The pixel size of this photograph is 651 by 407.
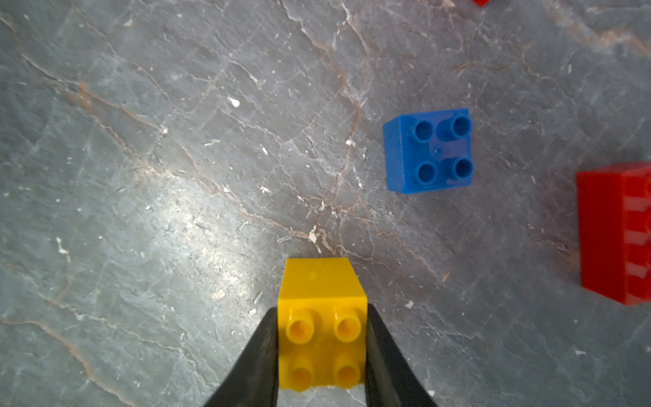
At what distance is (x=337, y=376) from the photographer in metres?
0.078

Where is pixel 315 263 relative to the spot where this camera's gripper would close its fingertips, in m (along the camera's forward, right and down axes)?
(0.014, -0.003, -0.021)

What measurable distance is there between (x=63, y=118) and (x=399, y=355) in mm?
163

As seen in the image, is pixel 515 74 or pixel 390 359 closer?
pixel 390 359

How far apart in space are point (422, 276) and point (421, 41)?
11.2 centimetres

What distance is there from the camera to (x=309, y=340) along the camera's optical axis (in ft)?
0.251

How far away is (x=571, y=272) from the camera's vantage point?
0.132 meters

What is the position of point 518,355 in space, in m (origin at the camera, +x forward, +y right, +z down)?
(0.134, 0.117, 0.088)

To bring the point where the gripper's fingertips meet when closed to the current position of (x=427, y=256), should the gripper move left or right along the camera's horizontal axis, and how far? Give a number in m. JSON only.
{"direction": "right", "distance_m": 0.057}

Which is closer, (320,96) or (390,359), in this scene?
(390,359)

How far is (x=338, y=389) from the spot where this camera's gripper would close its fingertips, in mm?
58

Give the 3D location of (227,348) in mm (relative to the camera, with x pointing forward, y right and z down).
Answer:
(118, -49, 74)

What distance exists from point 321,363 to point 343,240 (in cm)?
5.2

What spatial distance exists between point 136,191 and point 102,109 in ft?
0.120

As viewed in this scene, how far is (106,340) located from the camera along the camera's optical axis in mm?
112

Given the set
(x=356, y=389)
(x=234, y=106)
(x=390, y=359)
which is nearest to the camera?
(x=390, y=359)

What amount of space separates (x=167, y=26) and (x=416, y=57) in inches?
4.59

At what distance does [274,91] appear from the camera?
0.355 feet

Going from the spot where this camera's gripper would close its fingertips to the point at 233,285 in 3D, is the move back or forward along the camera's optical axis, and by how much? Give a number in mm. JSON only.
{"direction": "forward", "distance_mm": 20}

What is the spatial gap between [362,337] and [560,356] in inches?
5.81

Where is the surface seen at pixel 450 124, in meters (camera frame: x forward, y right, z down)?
(0.093, 0.053, -0.027)

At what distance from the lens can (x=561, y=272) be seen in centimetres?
13.2

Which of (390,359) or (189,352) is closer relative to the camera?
(390,359)

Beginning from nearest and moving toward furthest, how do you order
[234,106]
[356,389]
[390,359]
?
1. [390,359]
2. [234,106]
3. [356,389]

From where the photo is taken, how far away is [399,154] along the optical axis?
0.323ft

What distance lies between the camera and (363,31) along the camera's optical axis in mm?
109

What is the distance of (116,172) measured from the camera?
4.15 inches
